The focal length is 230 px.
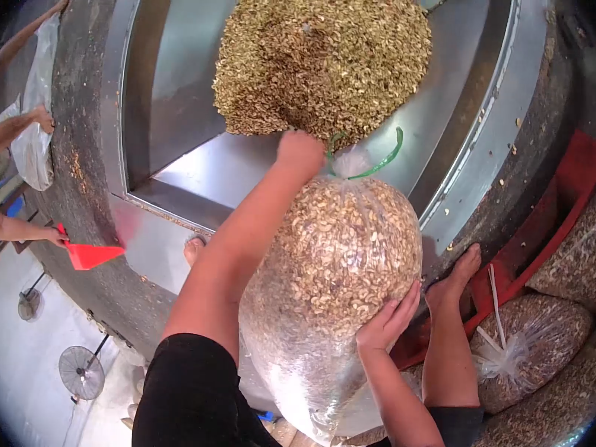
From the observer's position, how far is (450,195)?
44.1 cm

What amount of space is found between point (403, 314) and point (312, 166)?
318mm

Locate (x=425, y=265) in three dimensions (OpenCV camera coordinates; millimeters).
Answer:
(357, 117, 563)

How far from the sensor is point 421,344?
65.9 cm

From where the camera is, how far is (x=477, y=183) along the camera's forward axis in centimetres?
40.4

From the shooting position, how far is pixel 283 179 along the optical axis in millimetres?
361

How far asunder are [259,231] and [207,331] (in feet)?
0.499

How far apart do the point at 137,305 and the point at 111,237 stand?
0.569 metres

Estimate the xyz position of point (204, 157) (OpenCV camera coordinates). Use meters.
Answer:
(-0.351, -0.247, 0.787)

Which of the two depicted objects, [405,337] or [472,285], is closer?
[472,285]

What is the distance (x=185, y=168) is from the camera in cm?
76.3

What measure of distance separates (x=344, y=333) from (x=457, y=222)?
387mm

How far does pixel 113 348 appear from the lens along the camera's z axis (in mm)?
1728

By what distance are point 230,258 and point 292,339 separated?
23.0 cm

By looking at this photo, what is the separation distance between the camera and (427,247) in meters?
0.527

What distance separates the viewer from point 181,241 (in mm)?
677

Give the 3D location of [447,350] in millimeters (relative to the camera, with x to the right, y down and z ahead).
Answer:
(318, 268, 355)

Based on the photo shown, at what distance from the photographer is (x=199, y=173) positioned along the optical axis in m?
0.767

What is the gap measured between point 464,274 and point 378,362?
1.241ft
